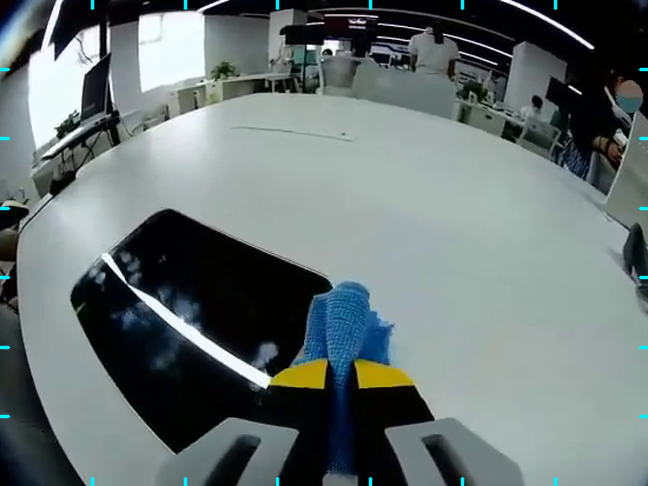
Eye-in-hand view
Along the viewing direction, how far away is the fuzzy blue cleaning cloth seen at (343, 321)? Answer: 111 mm
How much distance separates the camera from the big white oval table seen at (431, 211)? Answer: 266 mm
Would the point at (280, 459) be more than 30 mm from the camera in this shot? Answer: yes
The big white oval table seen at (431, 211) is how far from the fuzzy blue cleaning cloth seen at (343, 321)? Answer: 207 mm
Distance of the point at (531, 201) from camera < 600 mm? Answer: yes
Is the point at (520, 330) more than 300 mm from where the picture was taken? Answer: no
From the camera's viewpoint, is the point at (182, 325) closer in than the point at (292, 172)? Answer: yes
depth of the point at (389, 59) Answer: 3809 mm
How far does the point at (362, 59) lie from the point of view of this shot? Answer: 1584 mm
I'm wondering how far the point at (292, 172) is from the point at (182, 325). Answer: 244 mm
